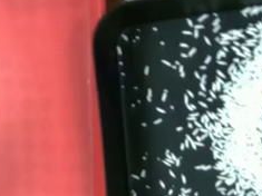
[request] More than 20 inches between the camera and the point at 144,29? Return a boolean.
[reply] False
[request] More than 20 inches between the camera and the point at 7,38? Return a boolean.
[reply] False
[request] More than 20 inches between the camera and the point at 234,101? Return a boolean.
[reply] False
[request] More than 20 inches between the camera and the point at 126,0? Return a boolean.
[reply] False
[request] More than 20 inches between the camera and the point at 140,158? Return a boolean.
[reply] False
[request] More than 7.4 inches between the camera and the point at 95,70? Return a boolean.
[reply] True
